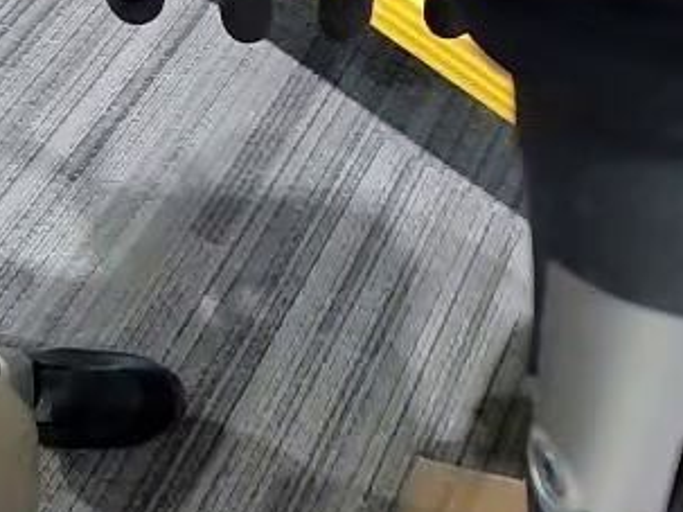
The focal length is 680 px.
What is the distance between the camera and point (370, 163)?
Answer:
60.6 cm
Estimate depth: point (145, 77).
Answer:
57.8 cm
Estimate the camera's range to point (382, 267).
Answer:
58.8 cm
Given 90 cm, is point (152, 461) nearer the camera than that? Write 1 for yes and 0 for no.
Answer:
1
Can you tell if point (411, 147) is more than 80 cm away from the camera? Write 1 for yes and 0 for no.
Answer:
0
